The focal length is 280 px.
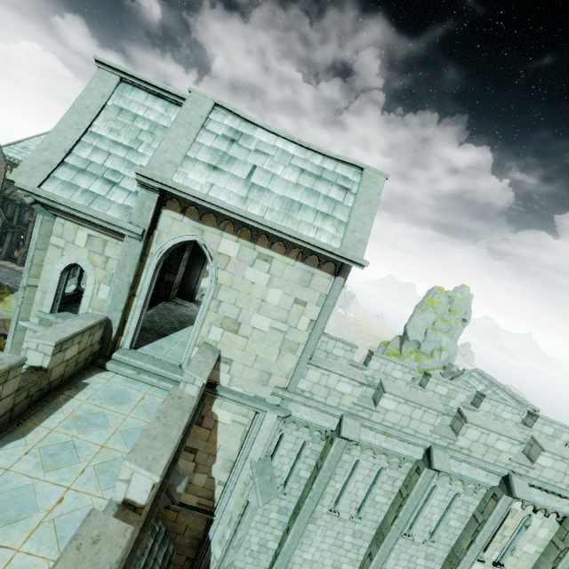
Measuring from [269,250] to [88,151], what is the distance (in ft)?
20.7

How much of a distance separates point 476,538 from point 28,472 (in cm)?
1432

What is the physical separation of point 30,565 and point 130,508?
1.38m

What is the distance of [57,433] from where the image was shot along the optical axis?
6.19 m

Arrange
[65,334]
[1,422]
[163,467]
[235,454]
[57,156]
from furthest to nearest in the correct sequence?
[235,454] > [57,156] > [65,334] > [1,422] > [163,467]

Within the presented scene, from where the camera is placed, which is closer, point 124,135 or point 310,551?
point 124,135

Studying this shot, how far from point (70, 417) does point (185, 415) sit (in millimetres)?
3042

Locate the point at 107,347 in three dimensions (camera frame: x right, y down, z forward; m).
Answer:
(-5.54, 1.96, 8.88)

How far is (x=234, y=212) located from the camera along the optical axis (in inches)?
310

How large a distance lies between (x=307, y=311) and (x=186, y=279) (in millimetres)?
8971

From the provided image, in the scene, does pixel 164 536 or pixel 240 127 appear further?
pixel 164 536

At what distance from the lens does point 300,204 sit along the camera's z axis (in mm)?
8406

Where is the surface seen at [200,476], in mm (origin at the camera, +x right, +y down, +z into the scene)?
(-3029, 6940, 10258)

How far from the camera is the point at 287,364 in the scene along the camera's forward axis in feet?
31.2

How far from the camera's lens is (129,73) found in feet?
30.3

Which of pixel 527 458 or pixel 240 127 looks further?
pixel 527 458

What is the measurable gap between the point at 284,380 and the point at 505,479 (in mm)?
8962

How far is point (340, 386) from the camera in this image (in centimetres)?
971

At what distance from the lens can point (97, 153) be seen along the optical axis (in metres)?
8.73

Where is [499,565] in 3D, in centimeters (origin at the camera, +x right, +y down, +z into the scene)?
(864, 1132, 1145)

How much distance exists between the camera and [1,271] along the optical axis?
39.4 m

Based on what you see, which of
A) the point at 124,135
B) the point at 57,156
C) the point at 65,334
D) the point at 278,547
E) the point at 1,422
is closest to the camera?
the point at 1,422

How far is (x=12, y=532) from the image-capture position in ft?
14.5
